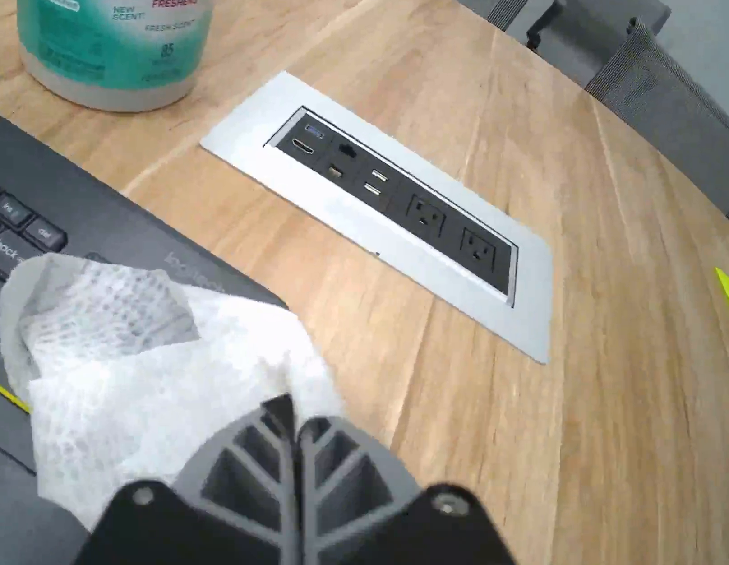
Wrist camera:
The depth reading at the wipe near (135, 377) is 12.9 centimetres.
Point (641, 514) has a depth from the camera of 25.0 centimetres.
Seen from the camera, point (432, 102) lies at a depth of 40.5 centimetres.
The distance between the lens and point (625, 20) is 186.6 centimetres.
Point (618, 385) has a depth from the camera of 30.5 centimetres.
